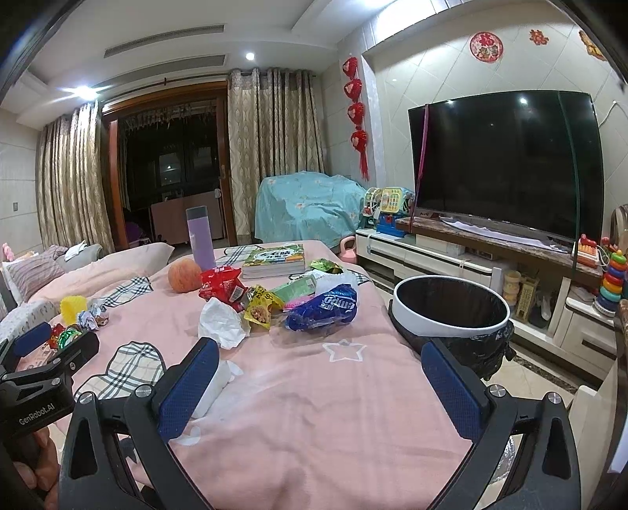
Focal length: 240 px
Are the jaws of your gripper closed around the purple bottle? No, the purple bottle is standing on the pink cloth beyond your open jaws.
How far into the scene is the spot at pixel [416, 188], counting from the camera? approx. 130 centimeters
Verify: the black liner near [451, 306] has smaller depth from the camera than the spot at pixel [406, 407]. no
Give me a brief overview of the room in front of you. You are in a living room, facing a surface covered with a pink cloth and scattered with crumpled wrappers, tissues, a book and a bottle. To the right are a bin and a long cabinet below a big dark screen, with red decorations on the wall. Patterned curtains hang beside a wood-framed doorway at the back, and cushions sit on the left.
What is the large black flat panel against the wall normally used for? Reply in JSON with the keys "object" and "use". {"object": "television", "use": "watching programmes and videos"}
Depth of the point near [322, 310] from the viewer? approx. 33 centimeters
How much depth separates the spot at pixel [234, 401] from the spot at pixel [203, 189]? approx. 318 centimeters
